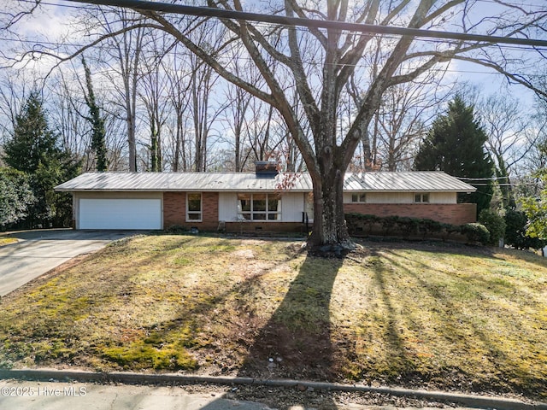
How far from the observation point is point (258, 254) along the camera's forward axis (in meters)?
8.70

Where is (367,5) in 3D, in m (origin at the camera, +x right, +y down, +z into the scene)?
(3.07, -6.48, 9.78)

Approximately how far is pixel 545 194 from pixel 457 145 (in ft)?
66.0

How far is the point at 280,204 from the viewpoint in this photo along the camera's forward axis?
16.8 meters

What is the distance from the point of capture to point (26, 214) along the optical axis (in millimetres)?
17156

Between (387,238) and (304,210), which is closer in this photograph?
(387,238)

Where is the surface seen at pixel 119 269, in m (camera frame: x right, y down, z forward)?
(-3.41, 1.43, 6.65)

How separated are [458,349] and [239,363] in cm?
286

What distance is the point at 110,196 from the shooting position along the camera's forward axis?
16.6 metres

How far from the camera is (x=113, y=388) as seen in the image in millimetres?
3184

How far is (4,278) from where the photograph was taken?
661 centimetres

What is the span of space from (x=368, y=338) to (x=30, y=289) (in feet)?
20.3

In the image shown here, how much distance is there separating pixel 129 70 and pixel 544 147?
2225 cm

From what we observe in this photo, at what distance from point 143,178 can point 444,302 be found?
17171 millimetres

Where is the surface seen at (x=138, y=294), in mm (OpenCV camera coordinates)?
(-2352, 1551, 5227)

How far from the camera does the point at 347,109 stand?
21672 millimetres

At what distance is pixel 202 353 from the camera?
3783 mm

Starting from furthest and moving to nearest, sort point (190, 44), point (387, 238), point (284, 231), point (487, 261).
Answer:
point (284, 231), point (387, 238), point (487, 261), point (190, 44)

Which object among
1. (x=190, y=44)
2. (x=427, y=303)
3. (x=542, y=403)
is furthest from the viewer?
(x=190, y=44)

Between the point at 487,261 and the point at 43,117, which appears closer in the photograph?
the point at 487,261

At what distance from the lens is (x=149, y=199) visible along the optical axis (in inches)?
659

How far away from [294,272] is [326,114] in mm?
4839

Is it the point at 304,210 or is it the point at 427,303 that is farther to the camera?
the point at 304,210
